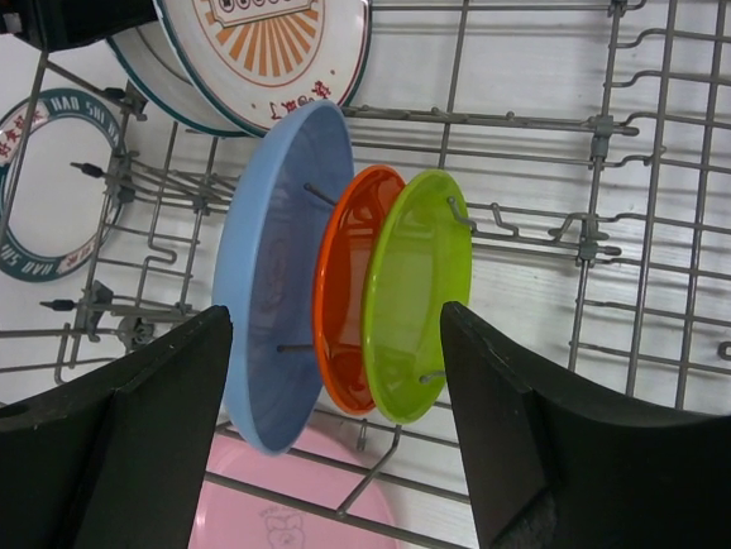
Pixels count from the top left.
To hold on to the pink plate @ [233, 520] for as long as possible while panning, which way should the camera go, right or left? Left
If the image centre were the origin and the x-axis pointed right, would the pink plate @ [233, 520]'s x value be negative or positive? Negative
